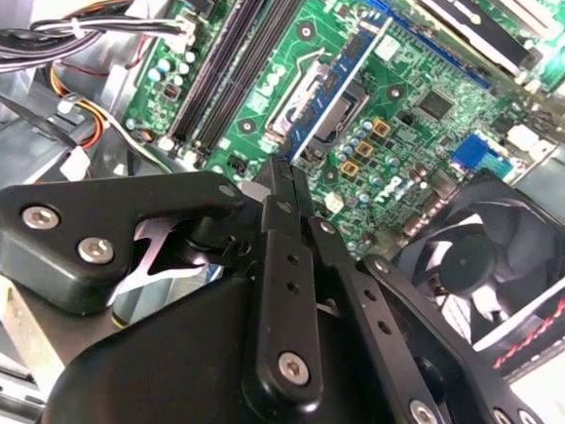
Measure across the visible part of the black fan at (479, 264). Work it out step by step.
Physical span: about 6.8 cm
Edge pixels: (446, 297), (536, 209)
Span in pixels = sqrt((536 - 446)^2 + (297 - 209)^2) = 126 px
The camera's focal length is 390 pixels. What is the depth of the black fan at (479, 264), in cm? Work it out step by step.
Distance from the camera = focal length * physical span / span in pixels = 390 * 6.8 / 126 = 21.0 cm
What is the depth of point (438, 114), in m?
0.272
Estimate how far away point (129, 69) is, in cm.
27.1
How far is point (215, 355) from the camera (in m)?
0.069
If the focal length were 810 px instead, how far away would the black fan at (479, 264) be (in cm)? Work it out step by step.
Distance from the camera = focal length * physical span / span in pixels = 810 * 6.8 / 126 = 43.7 cm
